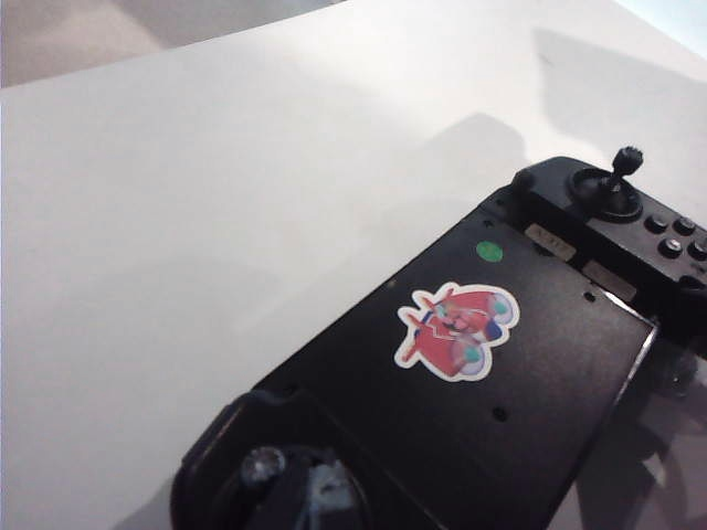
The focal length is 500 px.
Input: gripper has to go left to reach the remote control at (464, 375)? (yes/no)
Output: No
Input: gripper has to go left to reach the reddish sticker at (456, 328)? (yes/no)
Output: No
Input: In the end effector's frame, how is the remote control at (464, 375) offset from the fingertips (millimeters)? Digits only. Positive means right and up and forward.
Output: [40, -24, 53]
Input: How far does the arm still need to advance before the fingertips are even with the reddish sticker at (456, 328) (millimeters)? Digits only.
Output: 68
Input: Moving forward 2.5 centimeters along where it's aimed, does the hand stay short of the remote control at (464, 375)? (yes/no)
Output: Yes
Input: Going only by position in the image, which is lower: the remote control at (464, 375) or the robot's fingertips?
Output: The robot's fingertips
